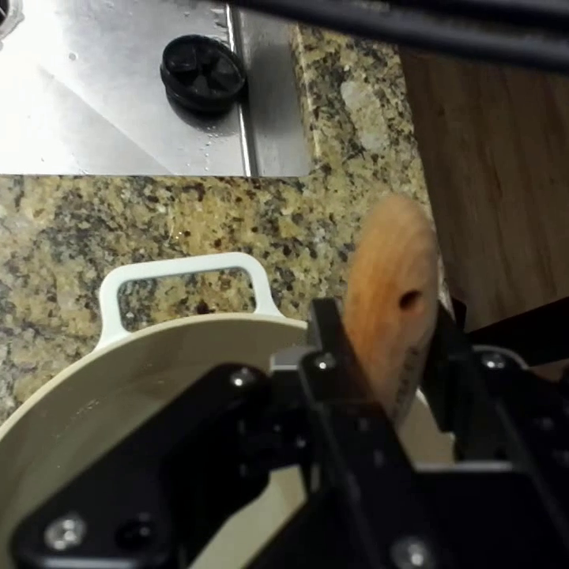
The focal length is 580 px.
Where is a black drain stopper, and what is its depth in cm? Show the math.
Position in the image: (203, 73)
Opposite edges: (160, 68), (245, 80)
Size in pixels = √((245 - 160)² + (80 - 68)²) = 86 px
Actual size ≈ 8.6 cm
Distance from the camera = focal length · actual size / size in pixels = 580 · 8.6 / 86 = 58.0 cm
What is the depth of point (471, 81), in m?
1.677
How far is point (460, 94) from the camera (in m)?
1.649
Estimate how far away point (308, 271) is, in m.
0.405
